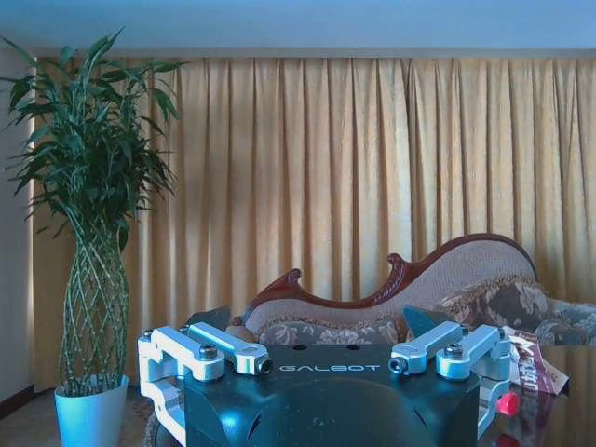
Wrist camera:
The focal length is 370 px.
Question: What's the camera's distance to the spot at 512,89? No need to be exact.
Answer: 2.7 m.

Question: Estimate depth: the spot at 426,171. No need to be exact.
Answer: 2.6 m.

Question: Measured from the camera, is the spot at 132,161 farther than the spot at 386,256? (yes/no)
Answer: No.

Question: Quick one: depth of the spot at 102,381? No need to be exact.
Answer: 1.9 m.

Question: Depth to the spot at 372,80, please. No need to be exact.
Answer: 2.6 m.

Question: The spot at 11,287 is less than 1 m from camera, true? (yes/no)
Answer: No.

